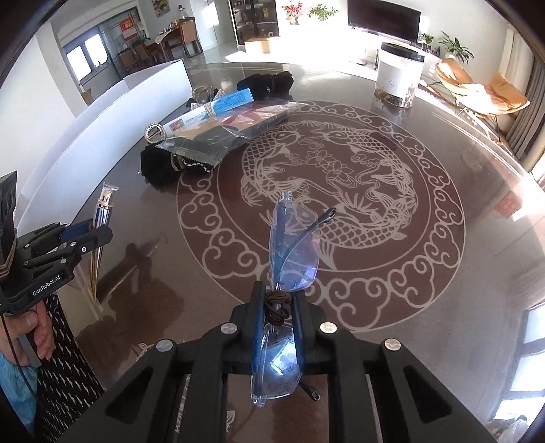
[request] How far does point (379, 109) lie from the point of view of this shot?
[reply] Its depth is about 294 millimetres.
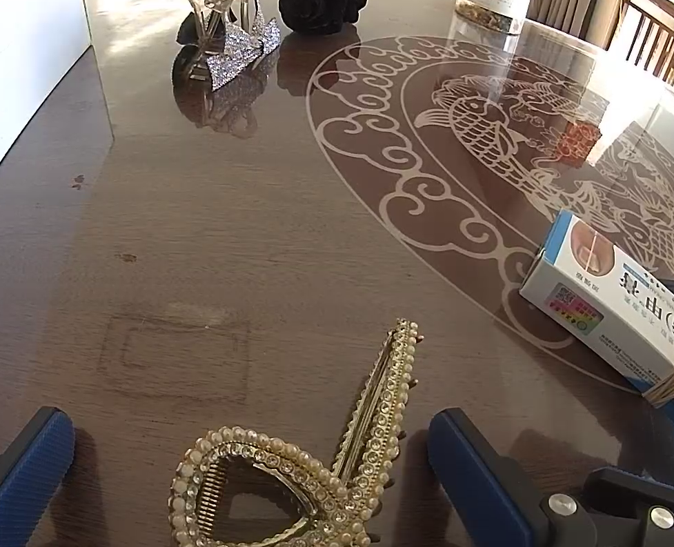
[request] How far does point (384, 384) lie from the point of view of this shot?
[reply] Its depth is about 103 millimetres.
